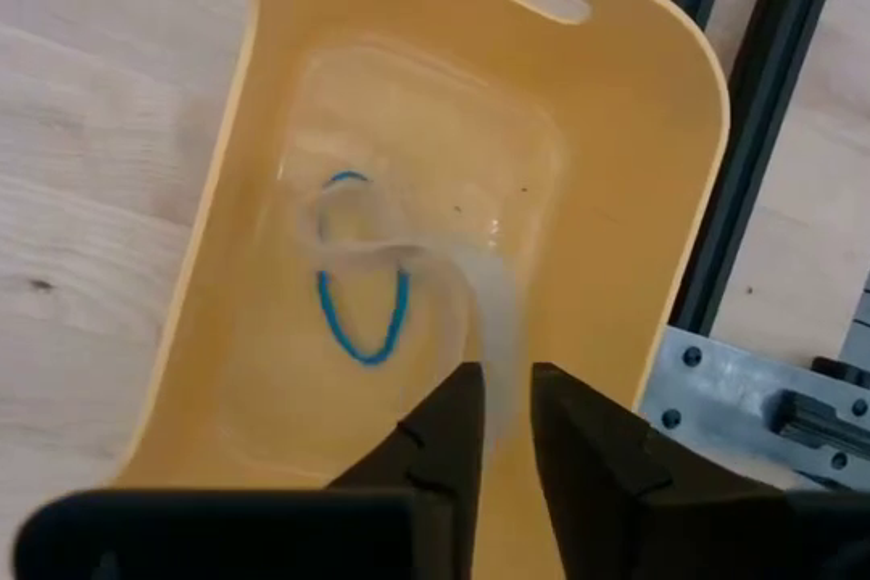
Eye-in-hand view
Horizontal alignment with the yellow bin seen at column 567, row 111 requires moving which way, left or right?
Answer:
right
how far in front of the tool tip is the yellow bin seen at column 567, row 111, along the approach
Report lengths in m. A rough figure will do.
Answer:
0.12 m
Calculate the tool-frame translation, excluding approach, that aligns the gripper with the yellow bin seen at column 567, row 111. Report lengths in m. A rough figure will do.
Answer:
right: 0.03 m, up: 0.05 m
